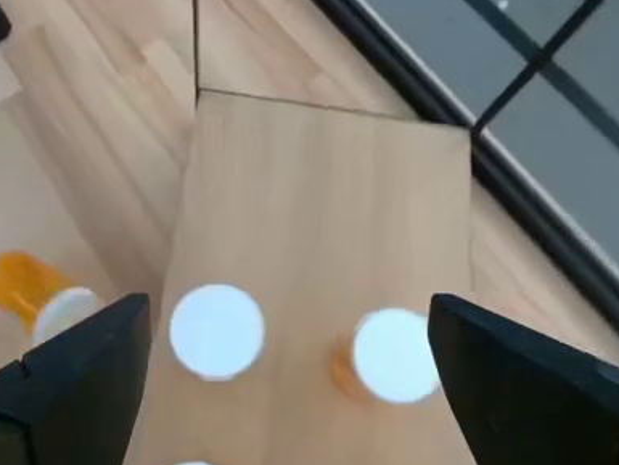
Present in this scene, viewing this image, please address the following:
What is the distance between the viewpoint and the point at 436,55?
154.1 cm

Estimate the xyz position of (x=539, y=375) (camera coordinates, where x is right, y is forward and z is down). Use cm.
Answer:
(3.2, 7.7, 2.0)

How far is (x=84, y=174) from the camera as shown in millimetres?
375

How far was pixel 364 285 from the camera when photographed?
33.8cm

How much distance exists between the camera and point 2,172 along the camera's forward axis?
0.363 m

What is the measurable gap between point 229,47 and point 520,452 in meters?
0.413

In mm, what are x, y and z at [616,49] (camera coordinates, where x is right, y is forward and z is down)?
(954, 1739, -577)

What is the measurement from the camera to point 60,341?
0.076 metres

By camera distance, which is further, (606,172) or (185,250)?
(606,172)

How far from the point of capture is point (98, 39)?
415 millimetres

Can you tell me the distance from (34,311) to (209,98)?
0.187 metres

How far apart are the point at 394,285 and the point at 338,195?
2.75 inches

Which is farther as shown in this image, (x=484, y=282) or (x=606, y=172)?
(x=606, y=172)

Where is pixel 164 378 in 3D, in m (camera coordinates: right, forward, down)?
(-0.085, 0.296, 0.085)

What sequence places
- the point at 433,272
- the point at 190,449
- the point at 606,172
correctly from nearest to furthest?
the point at 190,449 → the point at 433,272 → the point at 606,172

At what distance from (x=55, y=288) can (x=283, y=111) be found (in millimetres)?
200

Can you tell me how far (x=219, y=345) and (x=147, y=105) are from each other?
9.61 inches

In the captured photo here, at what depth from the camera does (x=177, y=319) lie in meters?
0.236

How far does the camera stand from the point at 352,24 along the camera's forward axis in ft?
1.474

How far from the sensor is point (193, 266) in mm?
321

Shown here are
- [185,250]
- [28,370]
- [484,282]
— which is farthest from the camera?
[484,282]

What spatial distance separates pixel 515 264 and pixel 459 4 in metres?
1.445

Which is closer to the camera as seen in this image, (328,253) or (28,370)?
(28,370)
